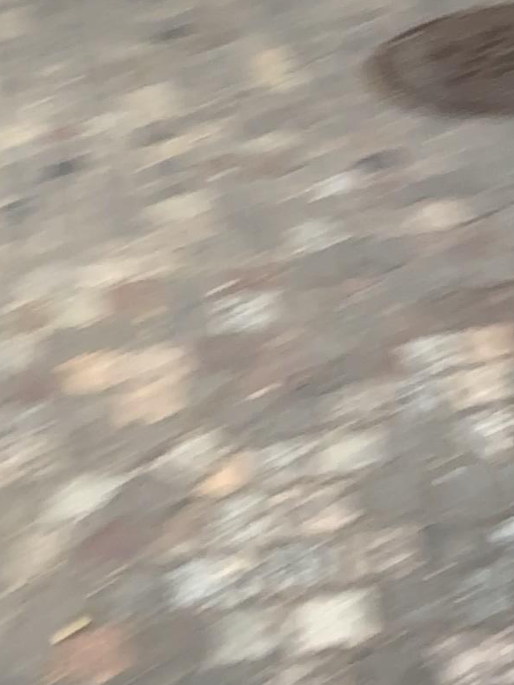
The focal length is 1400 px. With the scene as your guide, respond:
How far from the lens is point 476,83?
10.4 ft

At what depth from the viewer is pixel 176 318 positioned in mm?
2494

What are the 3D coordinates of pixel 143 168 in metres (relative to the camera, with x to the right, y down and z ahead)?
(-0.24, -0.37, 3.00)

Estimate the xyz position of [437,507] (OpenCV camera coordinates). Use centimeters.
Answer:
(25, 23, 200)

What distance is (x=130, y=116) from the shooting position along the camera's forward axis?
323 centimetres

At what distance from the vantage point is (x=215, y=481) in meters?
2.10

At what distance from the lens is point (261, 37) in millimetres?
3551

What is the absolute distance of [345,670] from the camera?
1763mm

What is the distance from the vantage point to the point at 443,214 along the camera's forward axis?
2.68 metres

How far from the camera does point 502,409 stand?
2165 mm

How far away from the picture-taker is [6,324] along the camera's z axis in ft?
8.28
